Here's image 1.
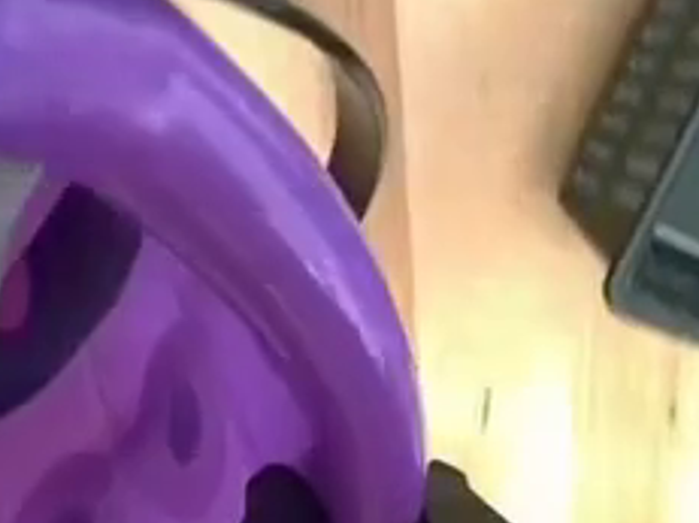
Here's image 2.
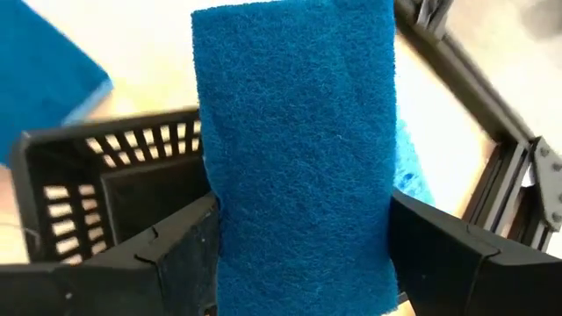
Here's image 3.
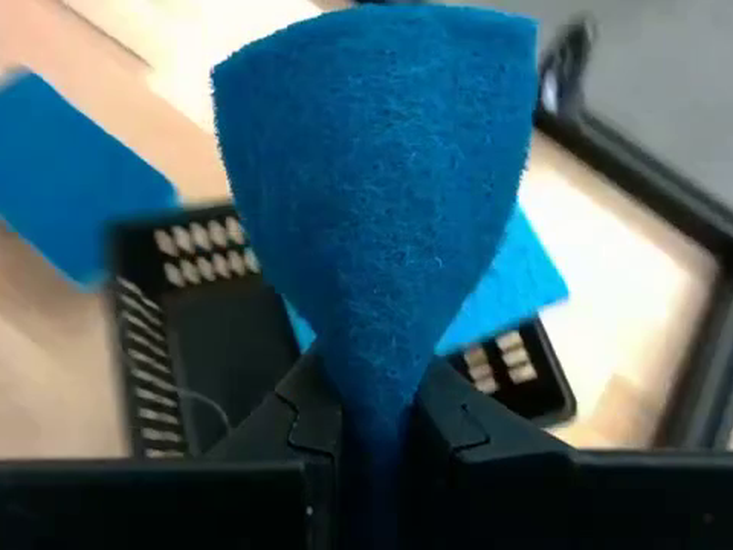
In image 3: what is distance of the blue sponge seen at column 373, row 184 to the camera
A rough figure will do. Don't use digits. Seven centimetres
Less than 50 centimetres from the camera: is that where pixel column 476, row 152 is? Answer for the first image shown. Yes
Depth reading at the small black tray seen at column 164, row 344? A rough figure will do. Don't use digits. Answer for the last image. Twenty-one centimetres
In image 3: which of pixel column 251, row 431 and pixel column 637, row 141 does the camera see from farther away Pixel column 637, row 141
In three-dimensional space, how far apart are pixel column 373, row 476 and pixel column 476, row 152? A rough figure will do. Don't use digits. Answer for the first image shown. Sixteen centimetres
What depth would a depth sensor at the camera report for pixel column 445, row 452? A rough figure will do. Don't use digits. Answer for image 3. Six centimetres
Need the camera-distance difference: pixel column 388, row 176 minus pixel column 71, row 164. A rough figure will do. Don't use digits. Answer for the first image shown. Seventeen centimetres
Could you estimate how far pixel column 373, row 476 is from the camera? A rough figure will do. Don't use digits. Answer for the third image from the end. Eight centimetres
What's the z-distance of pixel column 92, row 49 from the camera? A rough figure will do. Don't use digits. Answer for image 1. Seven centimetres
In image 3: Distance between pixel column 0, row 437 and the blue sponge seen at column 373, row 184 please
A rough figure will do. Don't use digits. Twenty centimetres
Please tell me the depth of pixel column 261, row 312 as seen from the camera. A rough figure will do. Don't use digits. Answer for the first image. Eight centimetres
